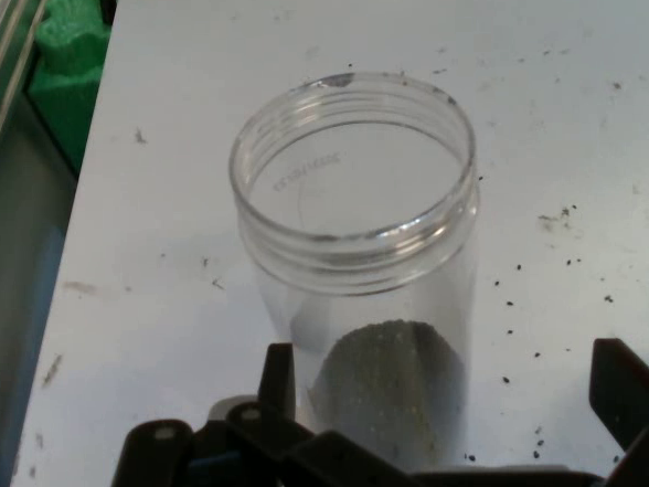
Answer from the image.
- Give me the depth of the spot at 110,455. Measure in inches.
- approx. 12.5 inches
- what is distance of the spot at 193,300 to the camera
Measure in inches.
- approx. 14.6 inches
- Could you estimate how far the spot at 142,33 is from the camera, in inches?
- approx. 21.9 inches
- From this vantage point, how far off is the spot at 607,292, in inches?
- approx. 13.2 inches
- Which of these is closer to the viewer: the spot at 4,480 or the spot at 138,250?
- the spot at 138,250
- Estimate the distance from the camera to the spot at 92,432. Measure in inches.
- approx. 12.9 inches
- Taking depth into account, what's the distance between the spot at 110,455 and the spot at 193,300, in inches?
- approx. 3.6 inches
